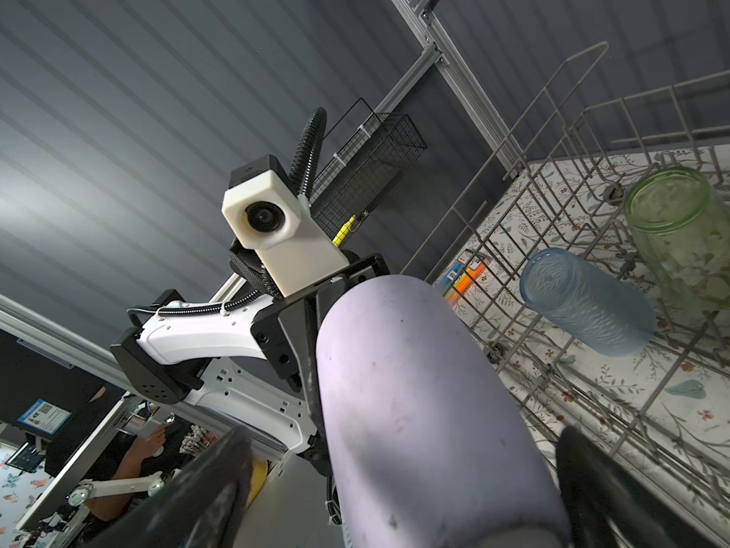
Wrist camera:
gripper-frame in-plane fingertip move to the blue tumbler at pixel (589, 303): 19 cm to the right, 8 cm down
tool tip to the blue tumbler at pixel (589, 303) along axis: 19 cm
